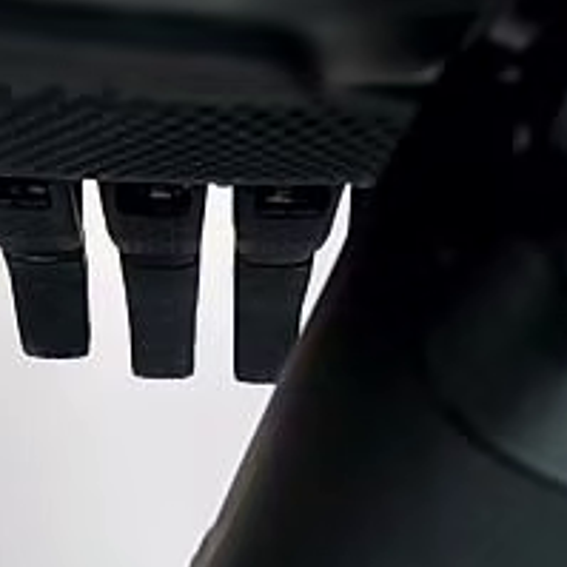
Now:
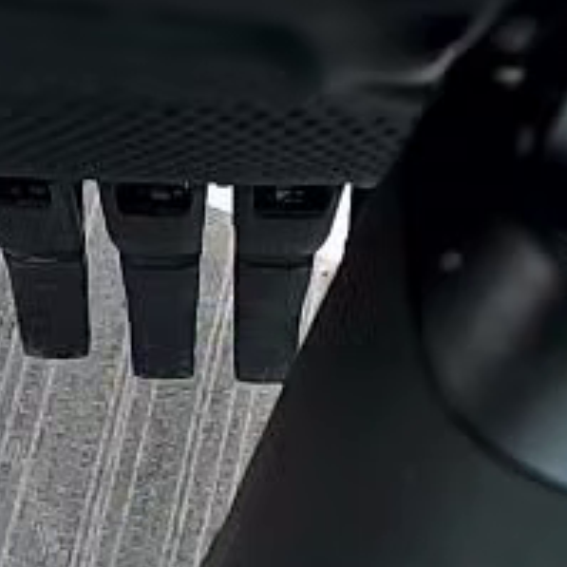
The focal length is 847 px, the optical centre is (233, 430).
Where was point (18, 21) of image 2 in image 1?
on the gripper
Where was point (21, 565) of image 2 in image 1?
out of view
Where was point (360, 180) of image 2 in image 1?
on the gripper
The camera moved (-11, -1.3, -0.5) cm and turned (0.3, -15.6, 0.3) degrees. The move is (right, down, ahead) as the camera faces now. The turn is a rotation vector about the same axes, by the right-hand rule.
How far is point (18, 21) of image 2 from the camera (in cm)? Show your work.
Match in image 1: it moves with the camera, so can't triangulate
Depth by eye ≈ 5.2 cm
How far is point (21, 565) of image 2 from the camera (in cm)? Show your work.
Match in image 1: out of view, so can't triangulate
Depth by eye ≈ 59.7 cm
